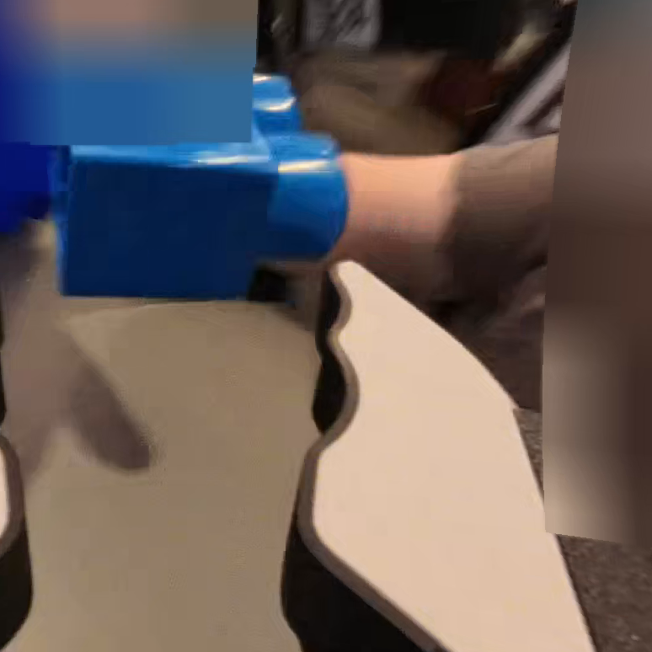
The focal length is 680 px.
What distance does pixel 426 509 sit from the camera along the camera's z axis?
82 mm

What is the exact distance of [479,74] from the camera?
3.108m

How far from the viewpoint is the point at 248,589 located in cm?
37.1

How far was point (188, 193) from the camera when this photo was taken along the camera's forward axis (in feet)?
0.407

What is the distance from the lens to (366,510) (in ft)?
0.262

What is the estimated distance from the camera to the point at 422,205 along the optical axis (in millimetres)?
504

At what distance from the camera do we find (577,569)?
79 mm
